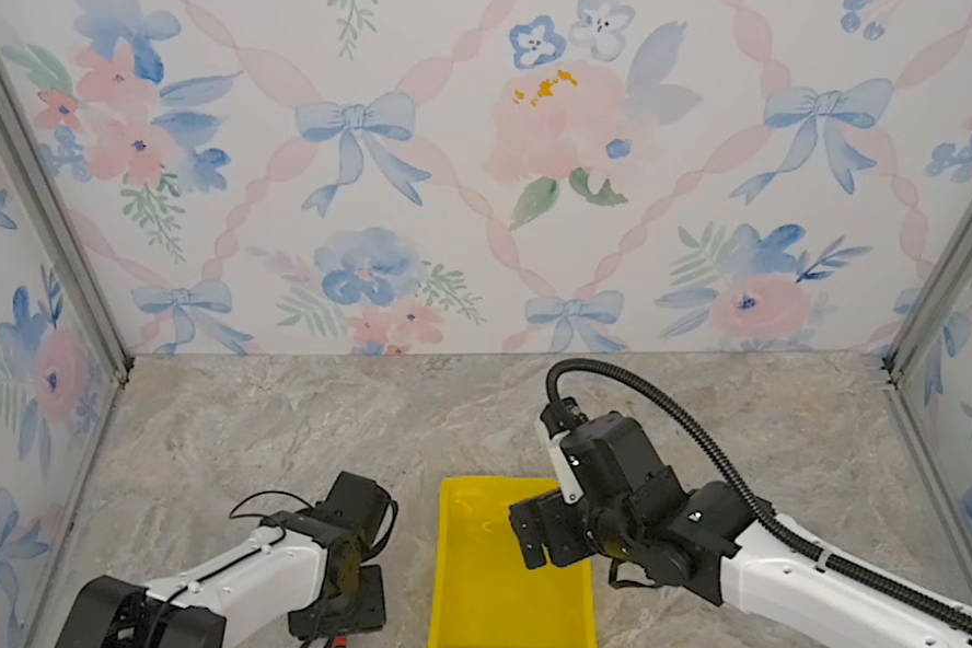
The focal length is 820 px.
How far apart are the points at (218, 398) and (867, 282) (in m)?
0.934
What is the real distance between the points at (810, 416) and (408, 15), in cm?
75.0
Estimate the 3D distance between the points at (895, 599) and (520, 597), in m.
0.489
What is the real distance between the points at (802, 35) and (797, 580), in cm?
66.5
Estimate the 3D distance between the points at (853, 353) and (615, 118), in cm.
55.0
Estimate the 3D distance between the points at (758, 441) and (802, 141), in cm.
38.8
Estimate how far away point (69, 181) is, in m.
1.023
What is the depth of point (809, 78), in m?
0.935
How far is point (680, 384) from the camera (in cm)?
119.9
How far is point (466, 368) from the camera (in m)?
1.222
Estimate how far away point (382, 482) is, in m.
1.084
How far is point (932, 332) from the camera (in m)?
1.164
